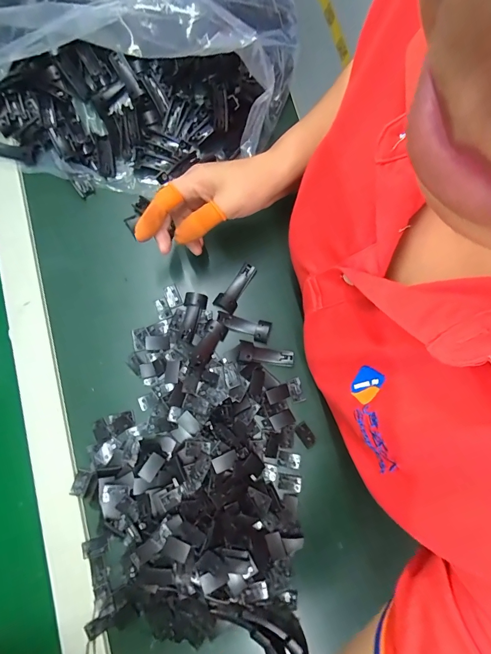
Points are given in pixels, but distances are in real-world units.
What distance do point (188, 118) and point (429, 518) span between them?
465mm

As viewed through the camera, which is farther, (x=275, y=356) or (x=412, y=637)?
(x=275, y=356)

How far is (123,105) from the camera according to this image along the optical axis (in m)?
0.438

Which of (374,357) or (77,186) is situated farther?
(77,186)

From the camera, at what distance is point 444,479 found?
0.171m

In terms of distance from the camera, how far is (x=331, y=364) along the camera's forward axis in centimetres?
27.6

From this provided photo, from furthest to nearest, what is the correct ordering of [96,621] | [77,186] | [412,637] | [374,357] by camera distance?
[77,186]
[96,621]
[374,357]
[412,637]

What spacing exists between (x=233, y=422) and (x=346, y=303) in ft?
0.598

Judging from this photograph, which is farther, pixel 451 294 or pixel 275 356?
pixel 275 356

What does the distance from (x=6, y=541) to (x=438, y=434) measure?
496 mm

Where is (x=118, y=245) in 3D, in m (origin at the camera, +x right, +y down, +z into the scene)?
(-0.154, -0.098, 0.426)

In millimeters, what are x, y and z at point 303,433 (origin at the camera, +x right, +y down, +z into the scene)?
(63, 115, 382)

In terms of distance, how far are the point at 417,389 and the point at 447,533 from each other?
0.070m

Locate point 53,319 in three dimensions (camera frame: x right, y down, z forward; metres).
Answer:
(-0.217, -0.008, 0.400)

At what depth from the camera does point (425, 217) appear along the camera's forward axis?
220 mm

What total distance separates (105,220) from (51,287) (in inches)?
3.92

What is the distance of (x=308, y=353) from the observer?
30.6cm

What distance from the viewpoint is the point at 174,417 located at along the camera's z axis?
1.194ft

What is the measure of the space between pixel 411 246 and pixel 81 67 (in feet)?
1.478

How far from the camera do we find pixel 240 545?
1.116 ft

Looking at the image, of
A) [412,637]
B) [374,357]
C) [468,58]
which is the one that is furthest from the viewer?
[374,357]

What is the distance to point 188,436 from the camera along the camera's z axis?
0.368 meters

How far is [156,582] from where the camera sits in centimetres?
33.3
